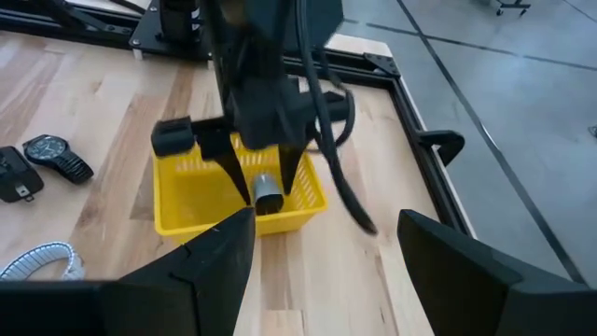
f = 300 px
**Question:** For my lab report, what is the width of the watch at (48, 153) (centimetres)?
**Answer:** ~3.1 centimeters.

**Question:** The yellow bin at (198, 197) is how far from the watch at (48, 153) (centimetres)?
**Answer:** ~15.3 centimeters.

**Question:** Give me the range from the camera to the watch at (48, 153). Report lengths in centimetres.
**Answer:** ~30.5 centimeters.

